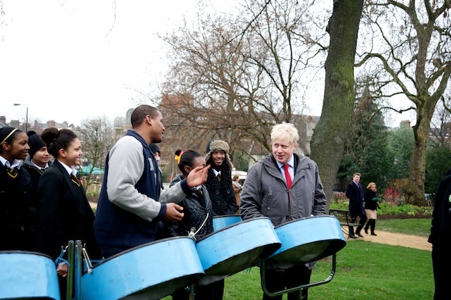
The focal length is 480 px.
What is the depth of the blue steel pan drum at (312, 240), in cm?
234.4
